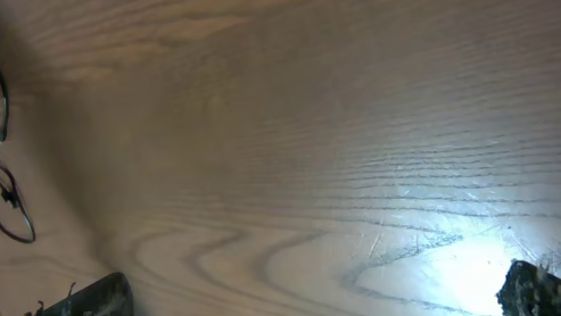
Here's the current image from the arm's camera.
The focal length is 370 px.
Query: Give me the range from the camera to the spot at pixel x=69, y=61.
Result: 43.7 cm
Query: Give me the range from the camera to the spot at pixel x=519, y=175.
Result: 21.3 cm
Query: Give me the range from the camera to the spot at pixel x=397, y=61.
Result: 23.7 cm
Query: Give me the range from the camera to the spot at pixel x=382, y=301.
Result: 29.1 cm
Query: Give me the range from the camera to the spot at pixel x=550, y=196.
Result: 20.6 cm
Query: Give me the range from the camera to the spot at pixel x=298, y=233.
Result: 32.0 cm
